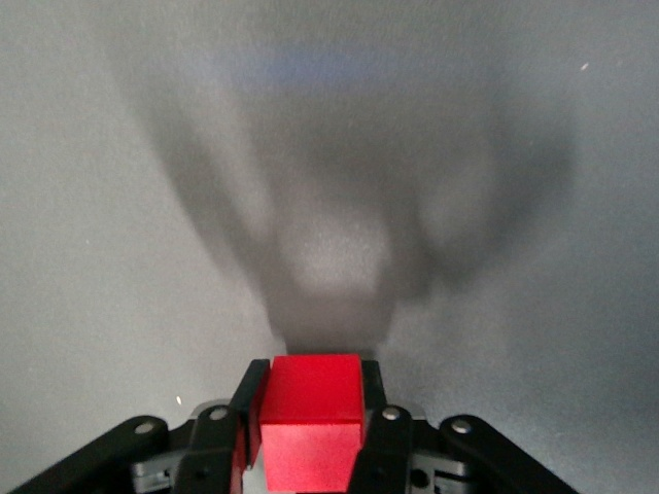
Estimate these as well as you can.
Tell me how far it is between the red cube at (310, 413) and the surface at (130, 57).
The actual distance between the red cube at (310, 413) and the surface at (130, 57) is close to 12.6 cm.
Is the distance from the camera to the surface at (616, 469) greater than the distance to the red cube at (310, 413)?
Yes.
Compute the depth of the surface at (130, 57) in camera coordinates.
The camera's distance to the surface at (130, 57) comes out to 12.1 cm.
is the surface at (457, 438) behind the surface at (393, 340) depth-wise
No.
